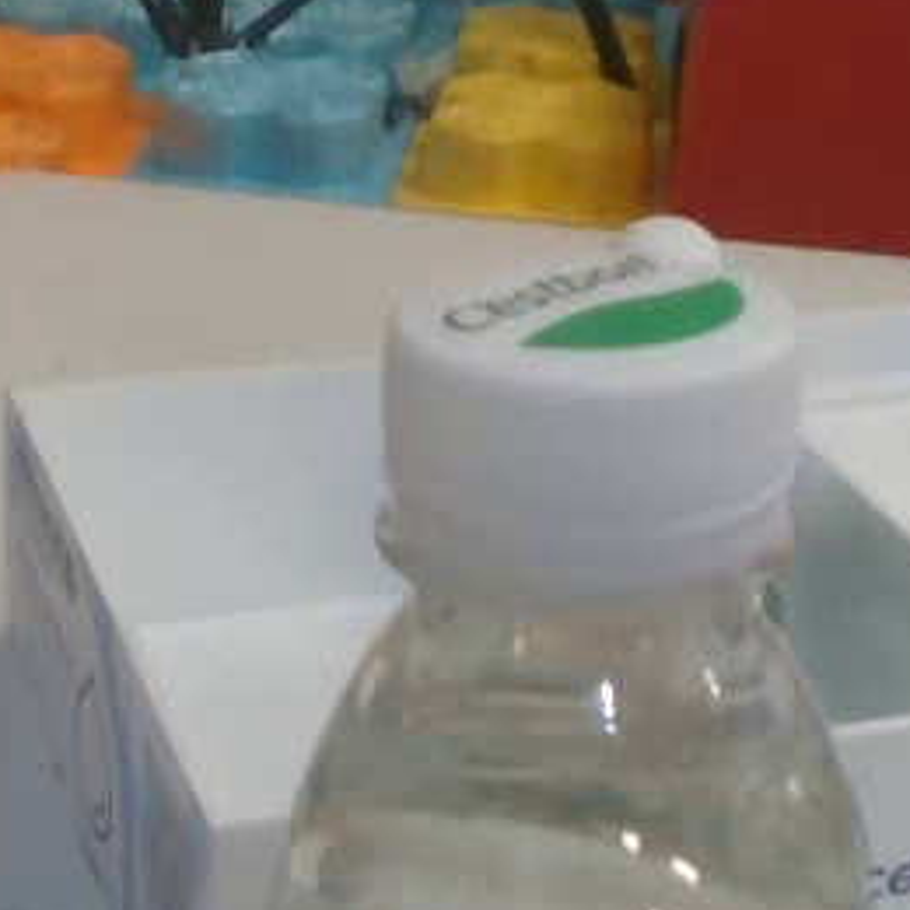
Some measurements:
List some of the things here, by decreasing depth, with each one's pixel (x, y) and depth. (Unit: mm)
- yellow plastic block: [526, 40], 1263 mm
- blue plastic block: [243, 120], 1147 mm
- yellow plastic block: [495, 141], 1133 mm

